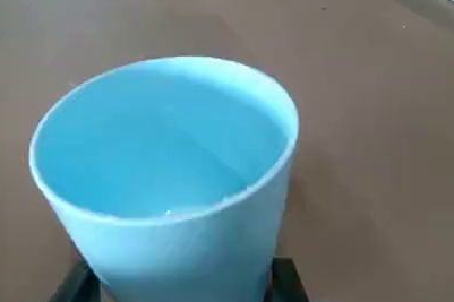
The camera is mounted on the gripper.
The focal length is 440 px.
Homework: in the wrist camera image, how far above or below the gripper axis is the blue ceramic cup at [168, 193] in cm?
up: 2.2 cm
How much does the wrist need to advance for the fingertips to be even with the blue ceramic cup at [168, 193] in cm?
2.7 cm
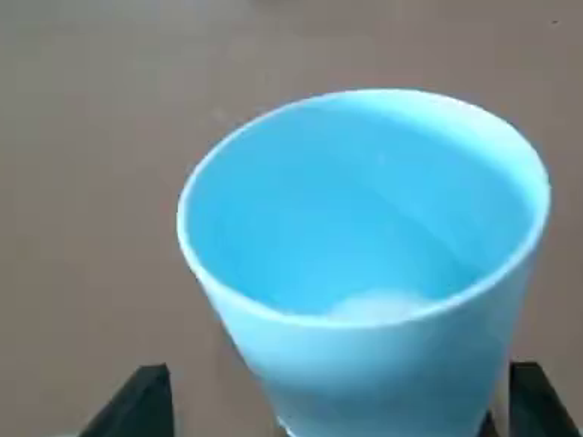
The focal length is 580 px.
Homework: in the wrist camera image, how far above or below the gripper axis is the blue cup at [368, 285] in cm?
up: 1.5 cm
How much does the wrist need to advance for the fingertips to be even with the blue cup at [368, 285] in cm?
2.6 cm
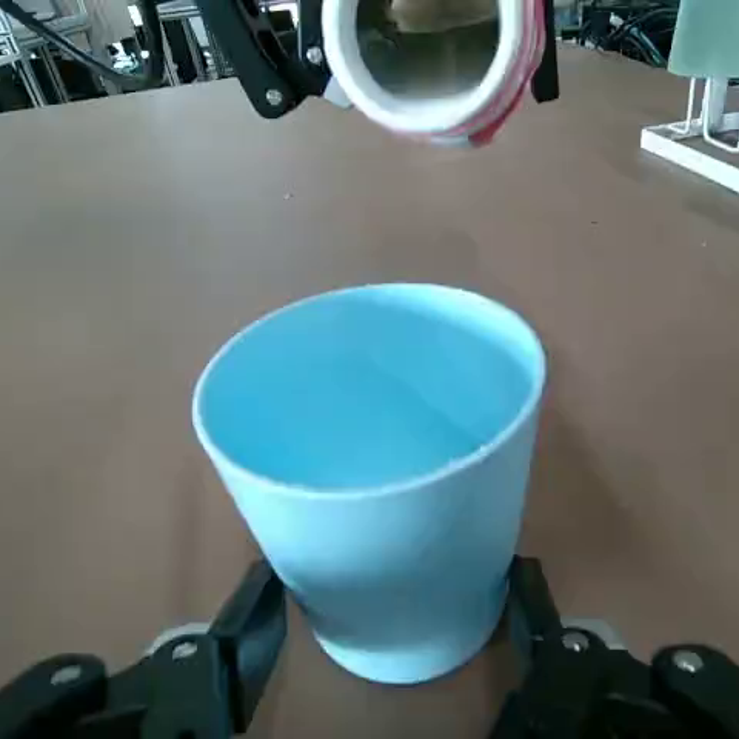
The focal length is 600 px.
Homework: in the wrist camera image, how far above or below the gripper axis is the cup at [379, 464] in cm?
up: 2.4 cm
How much does the wrist need to advance for the fingertips to be even with the cup at [379, 464] in cm?
2.7 cm
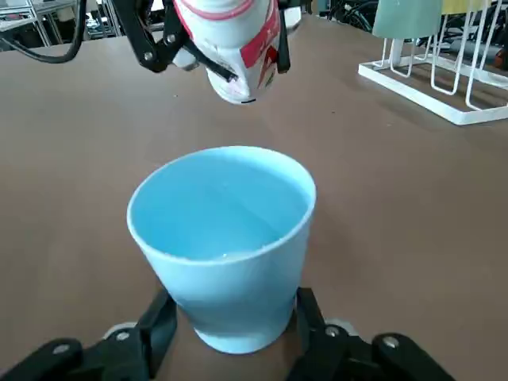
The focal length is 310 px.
Homework: in the wrist camera image, how far above or below the gripper axis is the cup at [225, 238] in cm?
up: 2.4 cm
How much does the wrist need to advance for the fingertips to be even with the cup at [225, 238] in cm?
2.7 cm
